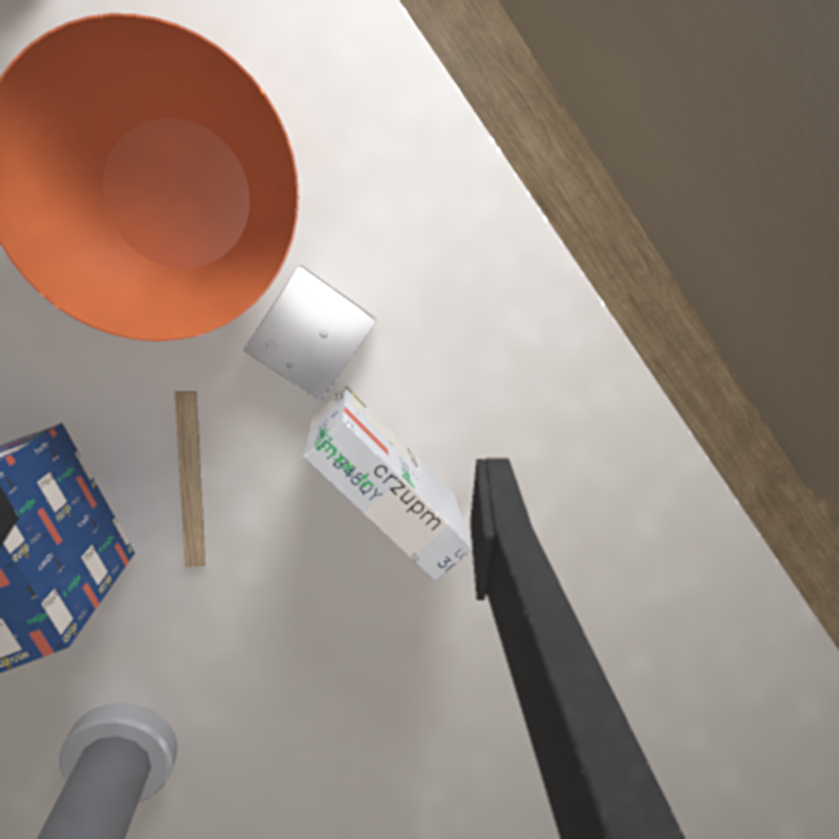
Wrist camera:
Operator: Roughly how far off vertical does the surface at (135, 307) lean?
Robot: 28°
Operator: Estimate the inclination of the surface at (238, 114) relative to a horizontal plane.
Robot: 57°
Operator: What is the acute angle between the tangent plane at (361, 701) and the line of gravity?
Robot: 90°
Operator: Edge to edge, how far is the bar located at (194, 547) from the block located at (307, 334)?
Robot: 5.2 cm
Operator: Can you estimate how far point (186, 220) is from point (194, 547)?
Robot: 24.4 cm
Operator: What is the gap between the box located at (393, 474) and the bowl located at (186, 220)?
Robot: 8.5 cm
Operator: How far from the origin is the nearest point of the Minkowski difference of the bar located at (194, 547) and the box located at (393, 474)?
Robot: 8.5 cm
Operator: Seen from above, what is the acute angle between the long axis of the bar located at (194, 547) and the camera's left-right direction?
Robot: 88°
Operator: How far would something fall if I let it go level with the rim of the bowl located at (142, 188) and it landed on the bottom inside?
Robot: 7.2 cm
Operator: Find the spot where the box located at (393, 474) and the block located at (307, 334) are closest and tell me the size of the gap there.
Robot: 0.7 cm
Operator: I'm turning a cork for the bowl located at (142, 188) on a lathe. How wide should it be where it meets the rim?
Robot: 17.1 cm
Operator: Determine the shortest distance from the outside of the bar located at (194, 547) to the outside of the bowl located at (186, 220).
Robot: 7.2 cm
